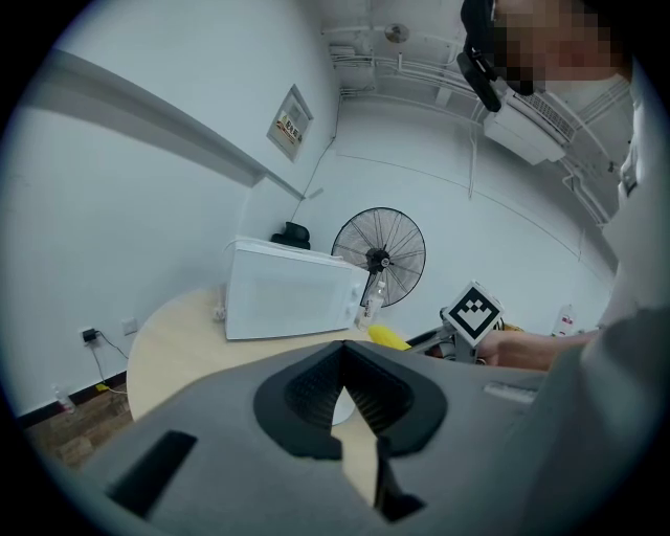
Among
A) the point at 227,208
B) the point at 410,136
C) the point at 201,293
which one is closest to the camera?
the point at 201,293

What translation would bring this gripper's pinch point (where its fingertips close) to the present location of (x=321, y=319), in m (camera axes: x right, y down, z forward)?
(-0.064, 0.133, 0.407)

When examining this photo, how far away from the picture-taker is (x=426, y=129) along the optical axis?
1.457 m

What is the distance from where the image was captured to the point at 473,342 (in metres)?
0.153

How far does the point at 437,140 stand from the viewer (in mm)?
1446

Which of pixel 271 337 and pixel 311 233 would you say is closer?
pixel 271 337

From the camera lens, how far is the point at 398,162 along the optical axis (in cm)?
156.7

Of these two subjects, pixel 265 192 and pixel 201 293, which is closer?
pixel 201 293

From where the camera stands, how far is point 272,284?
1.261ft

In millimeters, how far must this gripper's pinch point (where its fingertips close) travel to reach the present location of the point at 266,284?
325

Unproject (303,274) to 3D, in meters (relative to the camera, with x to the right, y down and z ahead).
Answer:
(-0.098, 0.028, 0.431)

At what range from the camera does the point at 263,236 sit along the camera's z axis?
1341 mm

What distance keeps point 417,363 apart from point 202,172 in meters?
1.239

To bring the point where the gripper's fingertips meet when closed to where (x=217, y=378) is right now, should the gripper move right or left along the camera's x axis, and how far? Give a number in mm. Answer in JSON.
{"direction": "left", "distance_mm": 66}

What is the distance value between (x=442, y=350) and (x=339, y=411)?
23.6cm

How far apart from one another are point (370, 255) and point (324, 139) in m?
1.553

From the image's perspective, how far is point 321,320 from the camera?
519mm

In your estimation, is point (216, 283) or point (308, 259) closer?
point (308, 259)

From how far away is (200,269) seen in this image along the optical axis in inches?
35.57

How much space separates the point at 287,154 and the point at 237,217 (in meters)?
0.700

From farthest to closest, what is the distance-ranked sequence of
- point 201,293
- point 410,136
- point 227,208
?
point 410,136, point 227,208, point 201,293

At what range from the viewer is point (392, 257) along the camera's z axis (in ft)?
3.851

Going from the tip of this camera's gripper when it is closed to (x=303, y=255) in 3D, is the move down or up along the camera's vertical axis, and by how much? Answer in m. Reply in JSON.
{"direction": "up", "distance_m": 0.078}

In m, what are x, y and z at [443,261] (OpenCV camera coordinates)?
(1.132, -0.040, 1.528)

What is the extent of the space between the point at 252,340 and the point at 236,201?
1096mm

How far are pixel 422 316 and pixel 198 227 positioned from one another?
217.5 centimetres

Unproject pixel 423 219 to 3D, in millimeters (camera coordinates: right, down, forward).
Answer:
(913, -491, 1548)
